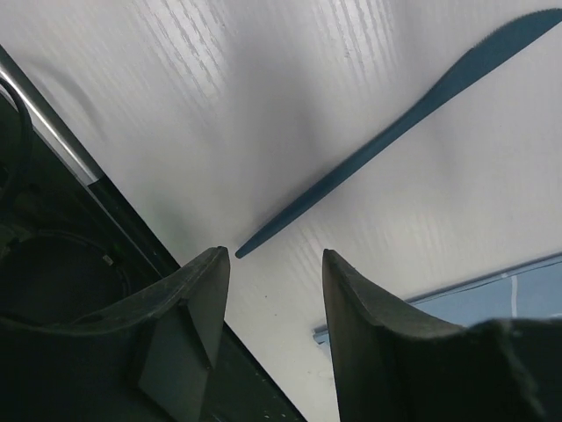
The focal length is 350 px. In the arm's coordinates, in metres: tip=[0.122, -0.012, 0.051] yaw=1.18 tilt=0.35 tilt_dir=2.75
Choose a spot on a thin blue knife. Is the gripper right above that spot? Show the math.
Thin blue knife: at (507, 40)
Where the gripper would land: (277, 203)
Error right in the picture ≈ 0.099 m
Error up in the picture ≈ 0.081 m
Picture right, in the arm's axes = (cos(yaw), sin(yaw)) = (cos(1.18), sin(1.18)) = (0.381, 0.925)
Picture up, in the arm's axes = (-sin(yaw), cos(yaw)) = (-0.925, 0.381)
Move = error right × picture right + error up × picture up = 0.099 × (0.381, 0.925) + 0.081 × (-0.925, 0.381) = (-0.037, 0.122) m
New position = tip + move = (0.122, -0.012) + (-0.037, 0.122) = (0.085, 0.110) m
Distance to move = √((-0.037)² + 0.122²) = 0.127 m
Lined up (within 0.02 m)? 0.127 ≥ 0.02, so no
